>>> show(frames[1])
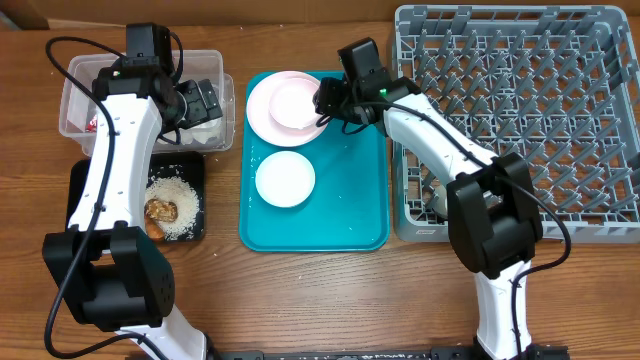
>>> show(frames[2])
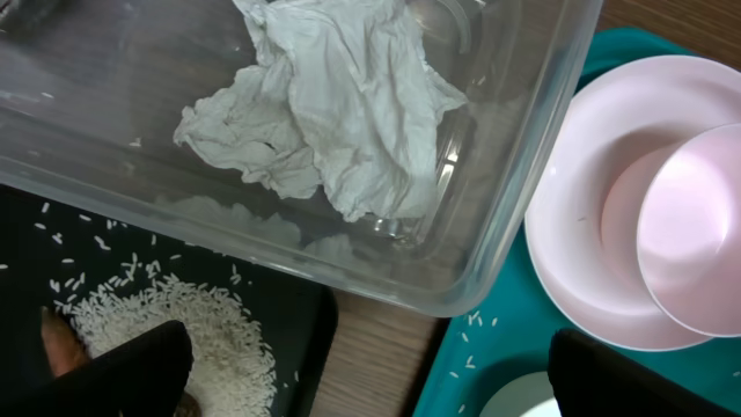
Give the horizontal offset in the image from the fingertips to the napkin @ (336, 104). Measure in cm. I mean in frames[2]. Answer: 1.9 centimeters left
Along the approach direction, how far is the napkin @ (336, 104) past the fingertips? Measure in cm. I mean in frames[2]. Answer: 14.1 centimeters
